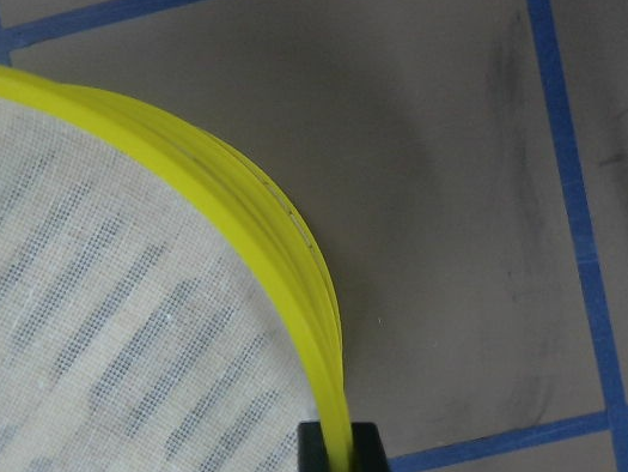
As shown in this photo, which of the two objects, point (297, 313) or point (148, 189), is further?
point (148, 189)

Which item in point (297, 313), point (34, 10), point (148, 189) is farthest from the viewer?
point (34, 10)

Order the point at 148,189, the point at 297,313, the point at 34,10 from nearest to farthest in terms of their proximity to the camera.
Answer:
the point at 297,313
the point at 148,189
the point at 34,10

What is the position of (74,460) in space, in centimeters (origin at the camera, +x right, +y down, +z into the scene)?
(-7.3, 6.9, 16.5)

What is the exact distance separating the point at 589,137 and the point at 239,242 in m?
0.195

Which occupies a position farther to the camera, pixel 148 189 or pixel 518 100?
pixel 518 100

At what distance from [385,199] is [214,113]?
0.087 m

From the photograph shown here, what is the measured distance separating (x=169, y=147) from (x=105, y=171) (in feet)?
0.117

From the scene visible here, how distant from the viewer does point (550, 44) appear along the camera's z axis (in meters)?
0.250

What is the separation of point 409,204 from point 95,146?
0.484ft

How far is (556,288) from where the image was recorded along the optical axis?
25.9cm

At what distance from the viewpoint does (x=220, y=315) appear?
161 millimetres

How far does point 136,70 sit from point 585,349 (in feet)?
0.801

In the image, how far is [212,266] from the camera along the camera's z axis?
158 mm

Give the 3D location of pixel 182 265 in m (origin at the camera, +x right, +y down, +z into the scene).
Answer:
(-0.038, 0.008, 0.159)

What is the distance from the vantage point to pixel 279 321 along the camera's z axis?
0.518 feet

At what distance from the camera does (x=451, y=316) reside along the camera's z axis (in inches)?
10.23

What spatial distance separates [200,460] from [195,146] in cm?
9.5

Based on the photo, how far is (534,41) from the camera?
0.250 meters

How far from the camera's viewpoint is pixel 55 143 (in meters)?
0.152

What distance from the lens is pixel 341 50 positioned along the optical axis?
0.250m

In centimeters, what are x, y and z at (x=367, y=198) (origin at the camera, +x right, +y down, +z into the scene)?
(2.5, -1.7, 25.5)

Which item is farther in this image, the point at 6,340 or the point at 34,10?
the point at 34,10
